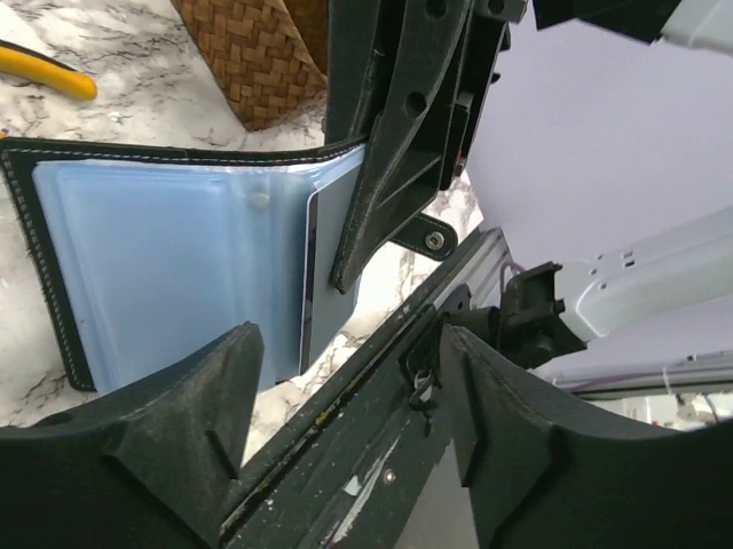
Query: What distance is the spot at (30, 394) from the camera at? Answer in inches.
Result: 7.6in from the camera.
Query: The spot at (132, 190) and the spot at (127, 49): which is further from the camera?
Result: Farther: the spot at (127, 49)
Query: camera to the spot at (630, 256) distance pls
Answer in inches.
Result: The depth is 14.7in.
